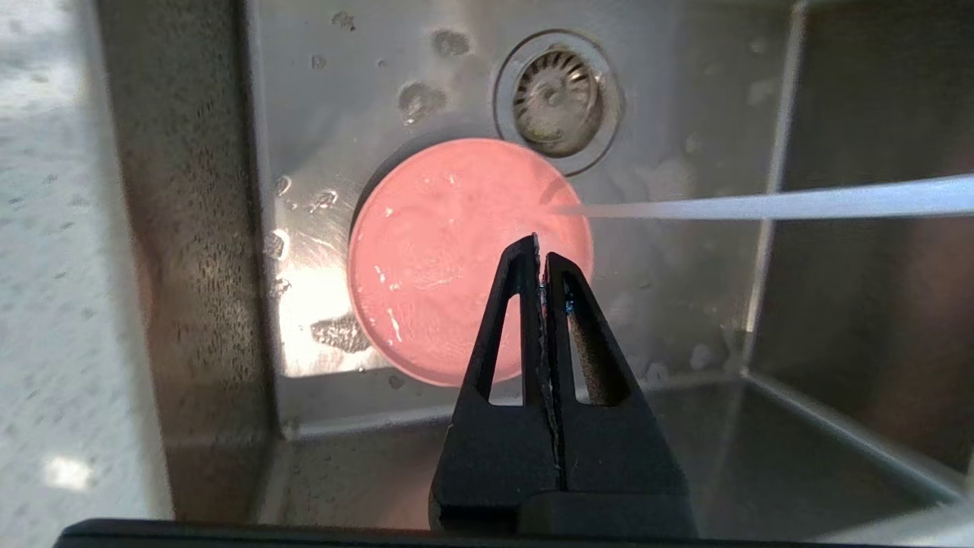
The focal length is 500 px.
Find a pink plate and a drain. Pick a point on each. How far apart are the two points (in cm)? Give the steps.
Pink plate: at (448, 259), depth ≈ 39.0 cm
Drain: at (558, 94), depth ≈ 41.6 cm
Offset in the image plane ≈ 16.6 cm
Depth offset = 41.6 − 39.0 = 2.6 cm
Straight-line distance = √(offset in the image plane² + depth offset²) = √(16.6² + 2.6²) = 16.8 cm
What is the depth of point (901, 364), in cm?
40.0
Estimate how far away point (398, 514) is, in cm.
33.7
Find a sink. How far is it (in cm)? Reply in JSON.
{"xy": [198, 227], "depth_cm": 23.4}
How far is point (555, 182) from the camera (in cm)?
39.7
